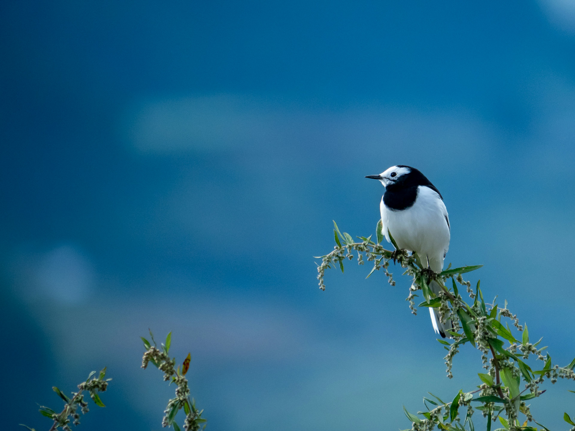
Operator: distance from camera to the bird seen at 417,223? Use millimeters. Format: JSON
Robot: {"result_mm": 554}
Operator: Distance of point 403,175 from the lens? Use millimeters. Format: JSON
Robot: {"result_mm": 587}
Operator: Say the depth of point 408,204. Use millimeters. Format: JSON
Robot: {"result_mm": 561}
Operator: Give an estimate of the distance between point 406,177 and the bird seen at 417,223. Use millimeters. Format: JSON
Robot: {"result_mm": 51}
